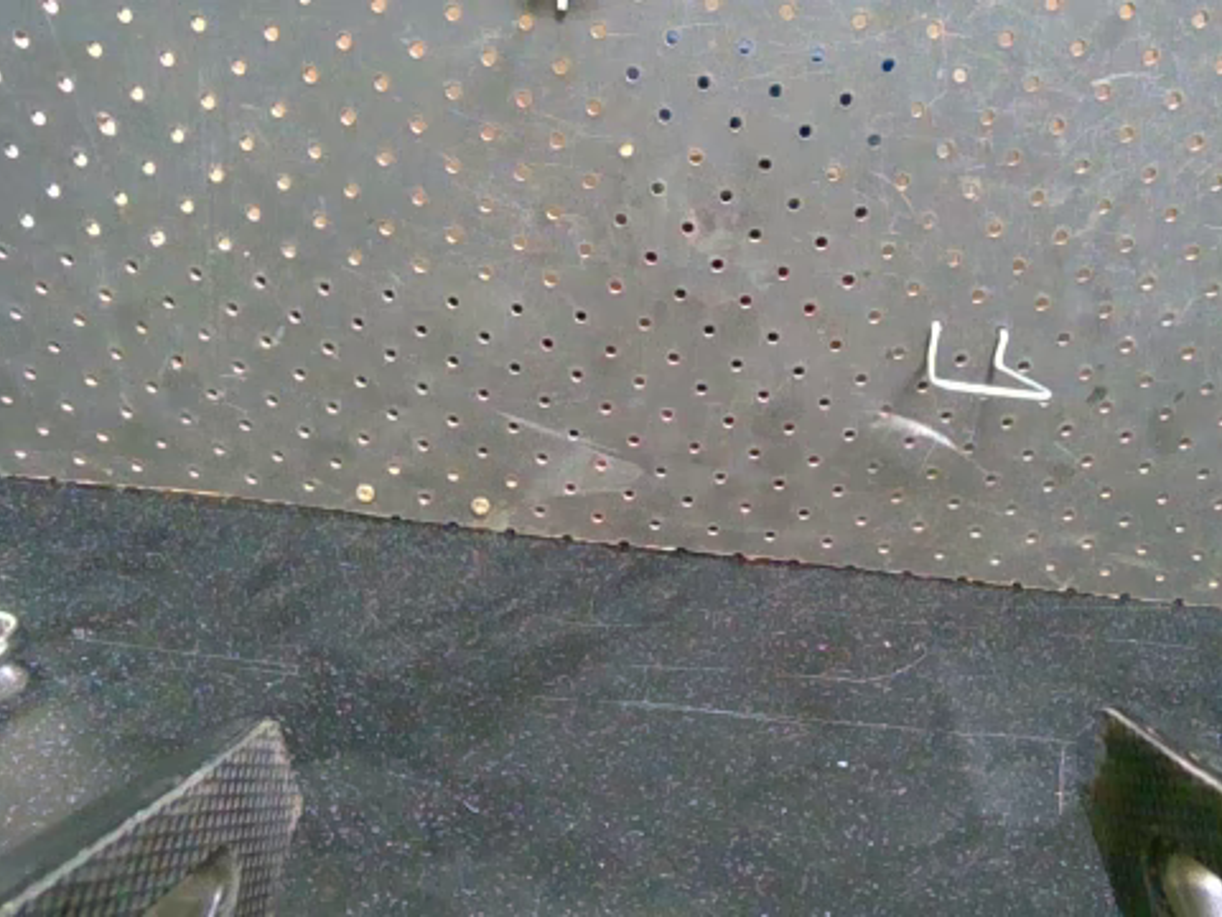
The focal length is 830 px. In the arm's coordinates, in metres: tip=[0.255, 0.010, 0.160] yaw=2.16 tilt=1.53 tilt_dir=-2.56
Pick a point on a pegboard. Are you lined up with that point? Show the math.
Pegboard: at (474, 263)
Spot straight below the gripper: below the picture
Offset right in the picture ≈ -0.092 m
Offset up in the picture ≈ 0.251 m
Picture right, in the arm's axes = (cos(yaw), sin(yaw)) = (cos(2.16), sin(2.16)) = (-0.556, 0.831)
Picture up, in the arm's axes = (-sin(yaw), cos(yaw)) = (-0.831, -0.556)
Move = offset right * picture right + offset up * picture up = -0.092 * (-0.556, 0.831) + 0.251 * (-0.831, -0.556) = (-0.157, -0.216) m
Goal = tip + move = (0.255, 0.010) + (-0.157, -0.216) = (0.098, -0.206) m
Length of the move = sqrt((-0.157)^2 + (-0.216)^2) = 0.267 m
Lined up (within 0.02 m)? 0.267 >= 0.02, so no
